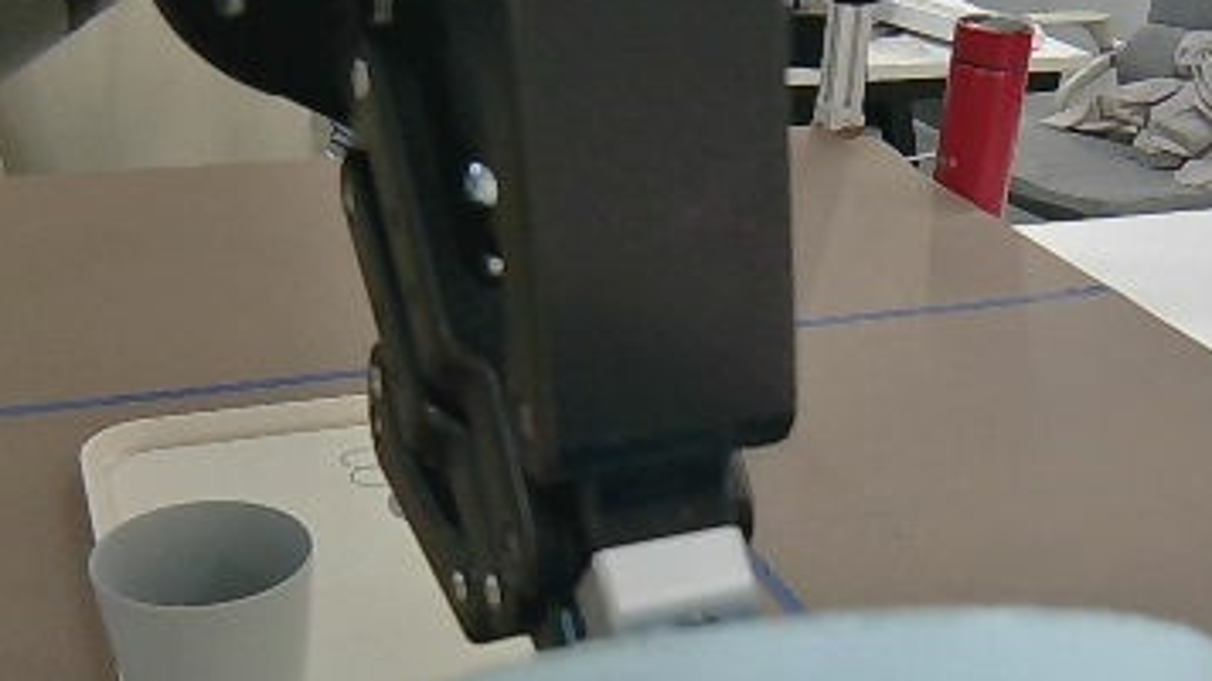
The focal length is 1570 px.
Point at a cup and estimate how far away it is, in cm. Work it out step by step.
Position in the image: (216, 665)
Edges: (110, 640), (304, 640)
Span in pixels = 304 - 110 = 194 px
Real span ~ 6.5 cm
Distance = focal length * real span / span in pixels = 1570 * 6.5 / 194 = 52.6 cm
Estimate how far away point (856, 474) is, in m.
0.842
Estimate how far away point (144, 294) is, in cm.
97.9
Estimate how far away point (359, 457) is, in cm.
81.2
